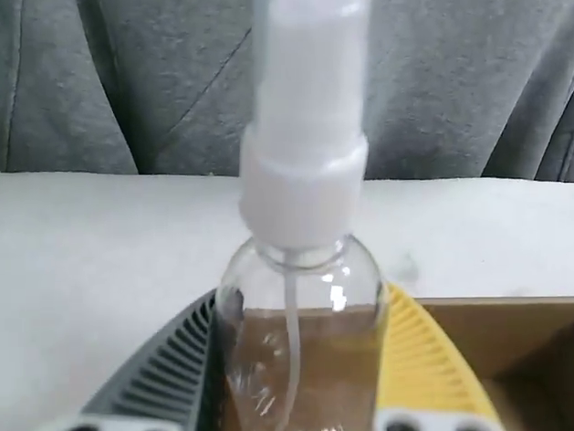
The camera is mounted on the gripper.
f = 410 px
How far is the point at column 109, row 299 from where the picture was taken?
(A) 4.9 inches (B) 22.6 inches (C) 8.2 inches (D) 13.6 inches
C
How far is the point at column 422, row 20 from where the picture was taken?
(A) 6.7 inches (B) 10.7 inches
B
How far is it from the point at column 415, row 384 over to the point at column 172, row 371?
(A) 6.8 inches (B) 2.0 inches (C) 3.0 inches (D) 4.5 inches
B
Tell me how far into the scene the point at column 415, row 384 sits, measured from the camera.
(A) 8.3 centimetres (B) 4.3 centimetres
A
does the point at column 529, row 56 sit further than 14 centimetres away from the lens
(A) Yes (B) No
A
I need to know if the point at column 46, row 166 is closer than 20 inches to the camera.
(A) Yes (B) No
A
